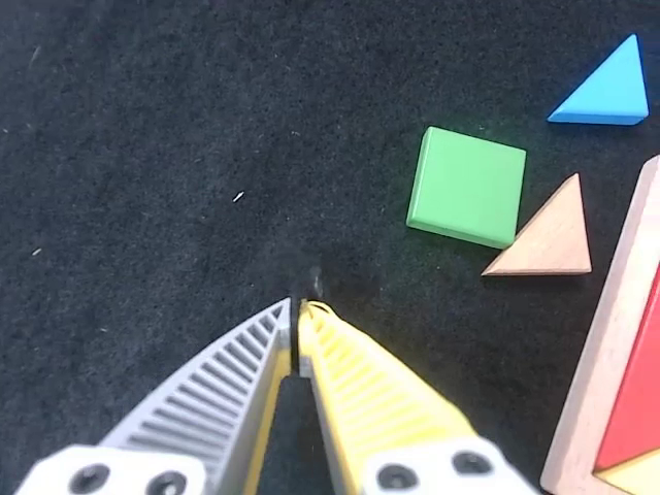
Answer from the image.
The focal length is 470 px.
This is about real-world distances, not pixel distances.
the point at (617, 215) distance from the point at (98, 377) ... 7 inches
real distance the point at (15, 56) to the point at (316, 423) ... 7 inches
far object the point at (316, 423) vs the point at (226, 382) ... the point at (316, 423)
the point at (98, 377) camera depth ... 6 inches
larger camera distance the point at (110, 408) or the point at (15, 56) ... the point at (15, 56)
